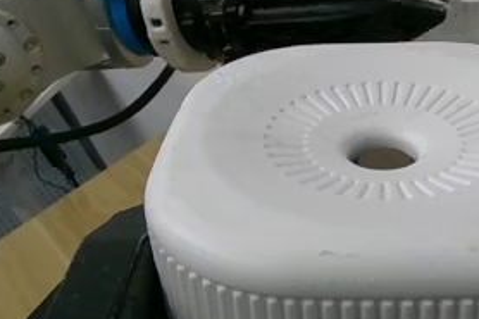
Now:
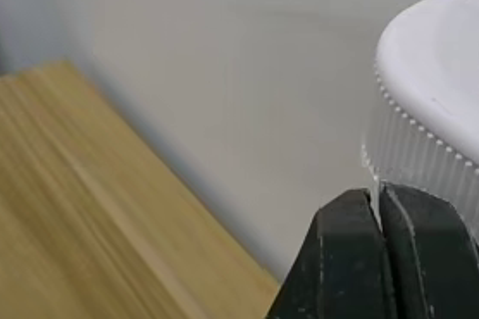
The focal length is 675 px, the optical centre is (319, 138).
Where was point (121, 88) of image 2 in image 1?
hidden
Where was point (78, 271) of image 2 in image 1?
hidden
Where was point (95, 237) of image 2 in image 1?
hidden
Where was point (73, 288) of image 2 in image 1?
hidden
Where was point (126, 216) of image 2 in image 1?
hidden
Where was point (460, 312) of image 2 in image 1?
on the gripper
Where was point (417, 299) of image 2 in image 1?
on the gripper
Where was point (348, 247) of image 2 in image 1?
on the gripper
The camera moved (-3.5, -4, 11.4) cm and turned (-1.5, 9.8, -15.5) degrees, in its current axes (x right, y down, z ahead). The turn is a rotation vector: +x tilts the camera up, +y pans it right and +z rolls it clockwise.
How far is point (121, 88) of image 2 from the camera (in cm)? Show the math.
Match in image 1: hidden, so can't triangulate
Estimated depth ≈ 54.1 cm
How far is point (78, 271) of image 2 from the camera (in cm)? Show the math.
Match in image 1: hidden, so can't triangulate
Estimated depth ≈ 40.5 cm
